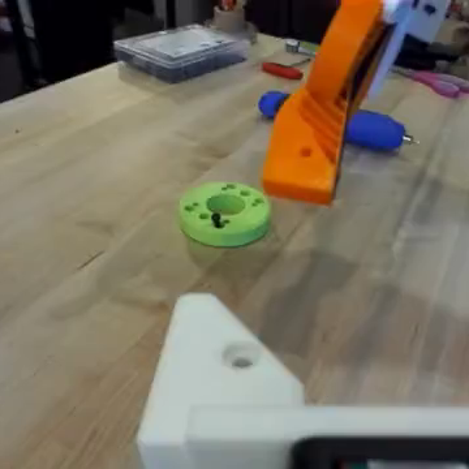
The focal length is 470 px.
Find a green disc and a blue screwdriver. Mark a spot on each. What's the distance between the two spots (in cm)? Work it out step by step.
Green disc: pixel (224, 207), depth: about 47.9 cm
Blue screwdriver: pixel (375, 132), depth: about 60.9 cm
Difference across the image: about 20.3 cm
Depth difference = 60.9 - 47.9 = 13.0 cm
Total distance = sqrt(difference across the image^2 + depth difference^2) = sqrt(20.3^2 + 13.0^2) = 24.1 cm
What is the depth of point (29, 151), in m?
0.540
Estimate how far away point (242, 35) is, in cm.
92.1
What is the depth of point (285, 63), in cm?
88.2
